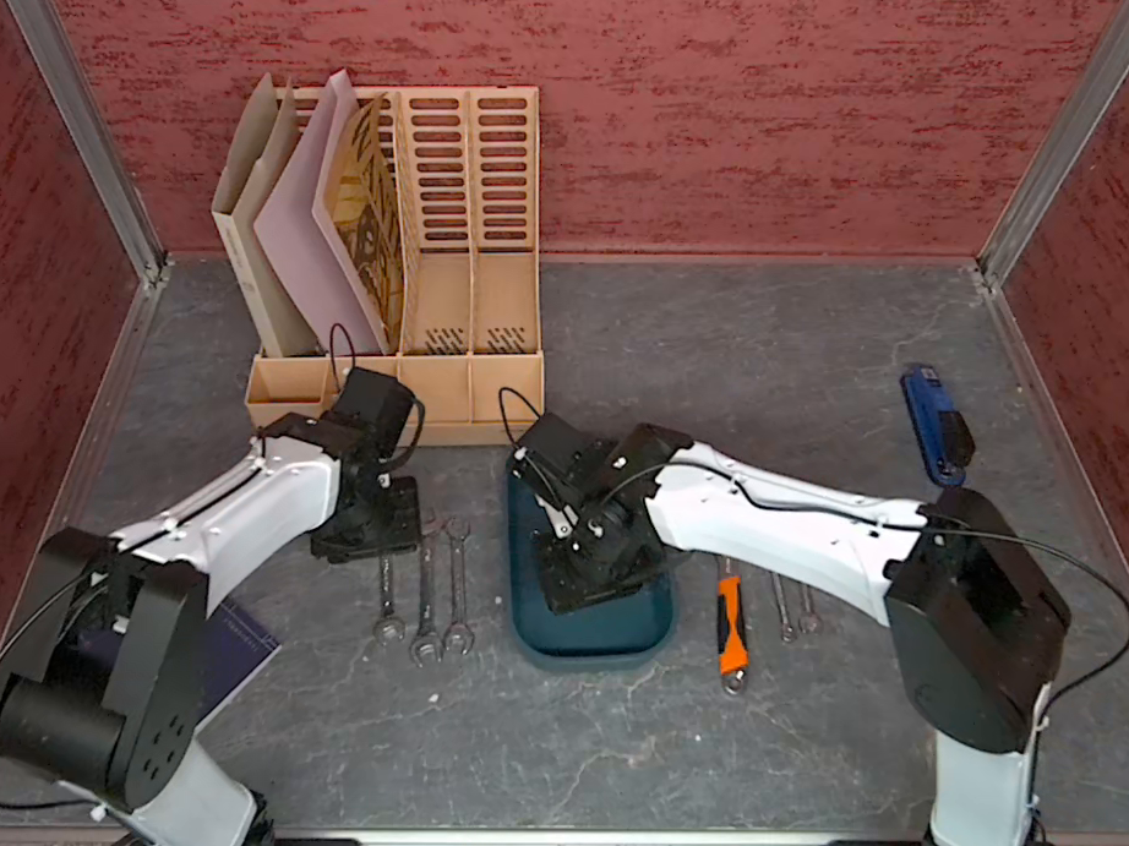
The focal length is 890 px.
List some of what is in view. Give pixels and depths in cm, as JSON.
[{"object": "silver open end wrench", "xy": [459, 633], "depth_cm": 89.7}, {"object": "beige file folder", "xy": [278, 325], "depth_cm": 96.6}]
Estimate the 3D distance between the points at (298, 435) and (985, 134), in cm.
92.4
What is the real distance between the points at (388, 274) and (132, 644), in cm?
65.6
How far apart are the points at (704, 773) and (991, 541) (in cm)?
43.9
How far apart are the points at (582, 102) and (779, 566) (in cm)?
66.1
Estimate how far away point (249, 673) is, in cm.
86.3
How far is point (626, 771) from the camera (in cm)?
81.9
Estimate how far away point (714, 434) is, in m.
1.06
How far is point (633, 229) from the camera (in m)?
1.24
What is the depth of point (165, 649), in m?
0.45
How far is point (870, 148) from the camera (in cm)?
112.6
